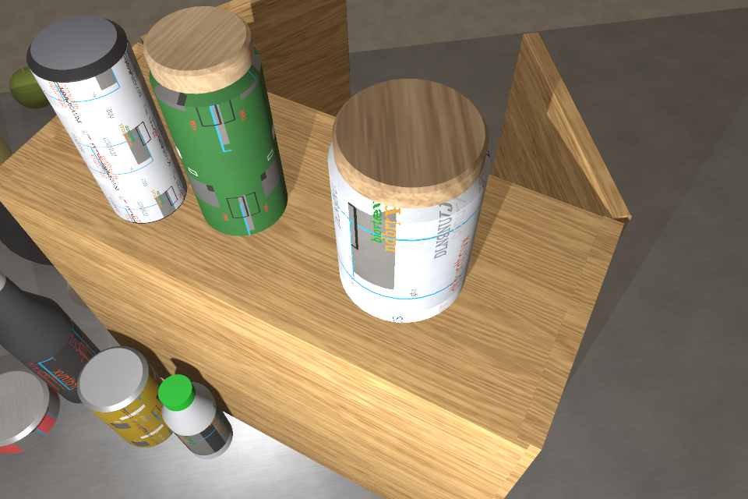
Quick one: depth of the jar seen at (x=407, y=196) in m? No need to be exact. Reply in plain English.
Answer: In this image, the depth of the jar seen at (x=407, y=196) is roughly 0.28 m.
Tell me the distance between the camera and the surface at (x=218, y=306). Give it in m. No need to be exact. Reply in plain English.
Answer: The range from the camera to the surface at (x=218, y=306) is 0.41 m.
Please determine how far apart the can seen at (x=109, y=115) and the surface at (x=298, y=369) are. Give it in m. No need to be exact. Reply in plain English.
Answer: The estimated distance from the surface at (x=298, y=369) to the can seen at (x=109, y=115) is 0.20 m.
Given 1.1 m, is the bottle seen at (x=195, y=416) nearer the camera than that?
Answer: Yes
Is the can seen at (x=109, y=115) less than 0.58 m away from where the picture was taken?
Answer: Yes
Estimate the camera's range to the surface at (x=62, y=295). Give it in m. No need to be exact. Reply in plain English.
Answer: The distance between the camera and the surface at (x=62, y=295) comes out to 0.77 m.
How do the surface at (x=298, y=369) and the surface at (x=41, y=37) compare, which is closer to the camera? Reply in plain English.
Answer: From the camera's viewpoint, the closer of the surface at (x=298, y=369) and the surface at (x=41, y=37) is the surface at (x=41, y=37).
I'm trying to figure out if the surface at (x=313, y=424) or the surface at (x=146, y=227) is closer to the camera. Which? Reply in plain English.
Answer: Comparing how far the surface at (x=313, y=424) and the surface at (x=146, y=227) are from the camera, the nearer is the surface at (x=146, y=227).
